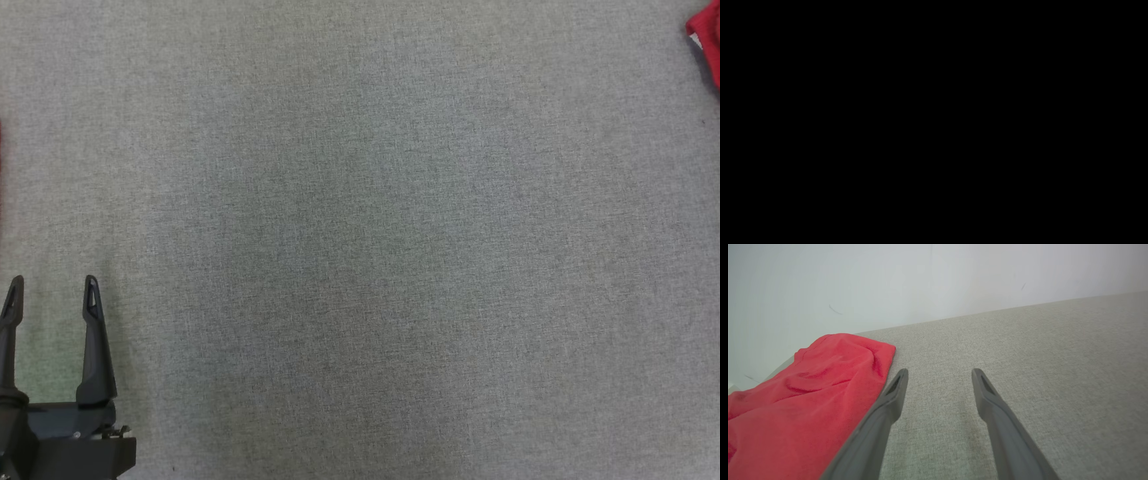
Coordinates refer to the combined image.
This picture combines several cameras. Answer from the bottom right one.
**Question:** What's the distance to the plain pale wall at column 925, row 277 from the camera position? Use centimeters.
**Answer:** 42.6 cm.

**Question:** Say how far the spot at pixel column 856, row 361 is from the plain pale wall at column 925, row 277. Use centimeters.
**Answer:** 32.6 cm.

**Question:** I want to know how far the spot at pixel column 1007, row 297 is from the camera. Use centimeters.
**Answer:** 47.4 cm.

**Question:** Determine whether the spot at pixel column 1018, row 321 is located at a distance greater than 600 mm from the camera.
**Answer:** No.

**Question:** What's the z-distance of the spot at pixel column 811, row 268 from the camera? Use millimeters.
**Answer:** 393 mm.

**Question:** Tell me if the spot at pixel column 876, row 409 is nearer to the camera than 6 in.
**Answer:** Yes.

